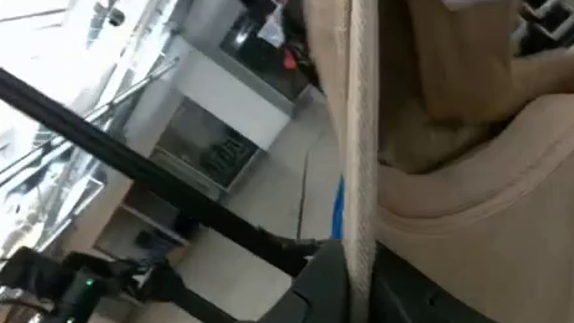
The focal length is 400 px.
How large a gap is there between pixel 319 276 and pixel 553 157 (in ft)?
0.321

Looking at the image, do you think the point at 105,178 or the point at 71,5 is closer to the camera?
the point at 71,5

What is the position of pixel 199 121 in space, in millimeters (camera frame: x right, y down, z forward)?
(-1274, -576, 6011)

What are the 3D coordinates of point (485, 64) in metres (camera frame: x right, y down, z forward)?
(0.067, -0.033, 0.132)

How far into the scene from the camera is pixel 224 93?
5.949 m

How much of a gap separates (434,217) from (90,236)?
20.267 ft

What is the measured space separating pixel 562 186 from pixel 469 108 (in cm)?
4.0

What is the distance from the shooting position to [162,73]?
19.074 ft

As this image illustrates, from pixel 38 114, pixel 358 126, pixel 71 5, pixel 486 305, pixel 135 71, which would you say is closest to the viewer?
pixel 358 126

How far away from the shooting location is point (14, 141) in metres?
4.122

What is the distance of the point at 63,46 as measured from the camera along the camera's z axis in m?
4.808

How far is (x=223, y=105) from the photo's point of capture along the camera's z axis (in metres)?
5.985

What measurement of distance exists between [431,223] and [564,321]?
0.060m

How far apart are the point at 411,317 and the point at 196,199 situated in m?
0.660

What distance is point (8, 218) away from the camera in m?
4.767

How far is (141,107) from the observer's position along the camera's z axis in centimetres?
584.7

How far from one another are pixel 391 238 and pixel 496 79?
0.066 meters

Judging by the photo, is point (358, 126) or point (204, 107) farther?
point (204, 107)

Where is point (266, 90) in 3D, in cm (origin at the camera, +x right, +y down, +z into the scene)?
(-28.4, -102.3, 593.1)

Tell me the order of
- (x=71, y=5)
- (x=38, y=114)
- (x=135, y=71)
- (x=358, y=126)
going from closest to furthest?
1. (x=358, y=126)
2. (x=38, y=114)
3. (x=71, y=5)
4. (x=135, y=71)

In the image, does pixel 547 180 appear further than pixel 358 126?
Yes

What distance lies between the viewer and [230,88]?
5.940m

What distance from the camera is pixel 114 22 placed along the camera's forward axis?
5.091 meters
